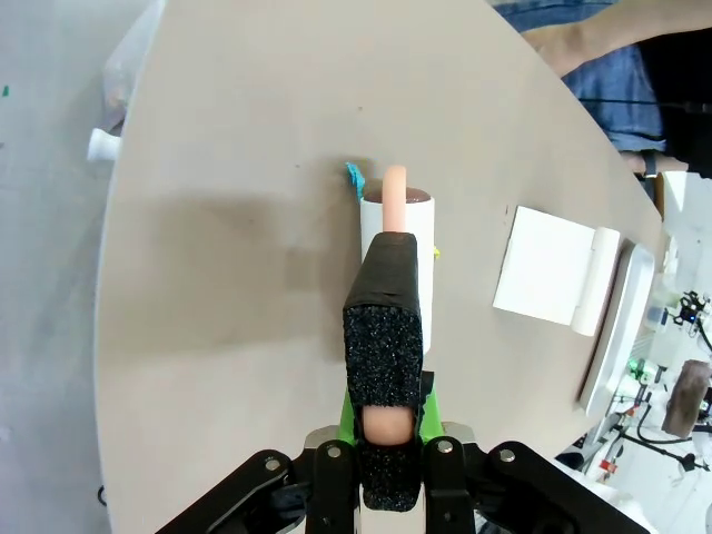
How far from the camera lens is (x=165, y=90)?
0.550 feet

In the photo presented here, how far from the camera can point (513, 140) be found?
13.57 inches

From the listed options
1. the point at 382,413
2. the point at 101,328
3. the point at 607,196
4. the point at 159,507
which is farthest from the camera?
the point at 607,196

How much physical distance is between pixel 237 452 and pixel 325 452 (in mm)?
175

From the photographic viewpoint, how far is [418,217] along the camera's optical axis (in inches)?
8.63

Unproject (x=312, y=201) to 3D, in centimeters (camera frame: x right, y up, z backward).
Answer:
(-2.6, 4.2, -23.4)

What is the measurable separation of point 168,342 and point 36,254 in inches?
33.58

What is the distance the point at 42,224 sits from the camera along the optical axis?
73.7cm

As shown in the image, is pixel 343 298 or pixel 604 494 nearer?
pixel 343 298

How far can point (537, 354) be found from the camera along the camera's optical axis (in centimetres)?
49.0

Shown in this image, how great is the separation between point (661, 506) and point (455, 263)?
4033mm

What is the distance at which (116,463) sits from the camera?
0.191m

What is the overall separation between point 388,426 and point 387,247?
6.5cm

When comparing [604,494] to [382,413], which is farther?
[604,494]

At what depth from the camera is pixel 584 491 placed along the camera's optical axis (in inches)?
3.00

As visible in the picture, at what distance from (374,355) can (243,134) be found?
0.497 feet

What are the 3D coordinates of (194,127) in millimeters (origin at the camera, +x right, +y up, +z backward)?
(-81, 73, -182)

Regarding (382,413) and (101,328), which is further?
(101,328)

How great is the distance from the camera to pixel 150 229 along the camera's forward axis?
0.595 ft

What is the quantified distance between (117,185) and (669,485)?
4.154 metres

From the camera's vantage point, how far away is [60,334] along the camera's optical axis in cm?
81.1

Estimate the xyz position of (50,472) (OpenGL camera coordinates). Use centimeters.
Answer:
(-88.2, -57.4, -81.8)

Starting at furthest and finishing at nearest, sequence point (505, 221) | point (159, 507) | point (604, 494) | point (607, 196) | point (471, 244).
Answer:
point (604, 494), point (607, 196), point (505, 221), point (471, 244), point (159, 507)
